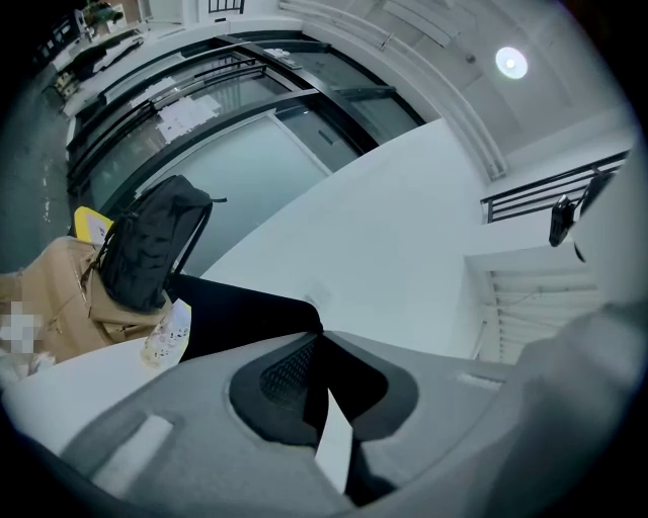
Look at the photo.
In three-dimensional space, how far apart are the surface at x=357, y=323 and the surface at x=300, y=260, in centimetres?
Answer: 40.3 cm.
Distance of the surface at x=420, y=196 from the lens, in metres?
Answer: 0.932 m.
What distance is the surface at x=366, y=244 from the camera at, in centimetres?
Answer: 73.1 cm.
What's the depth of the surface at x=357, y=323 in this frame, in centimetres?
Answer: 68.0 cm.
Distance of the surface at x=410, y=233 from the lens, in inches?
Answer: 33.4 in.
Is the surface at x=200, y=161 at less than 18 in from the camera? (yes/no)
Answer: No.
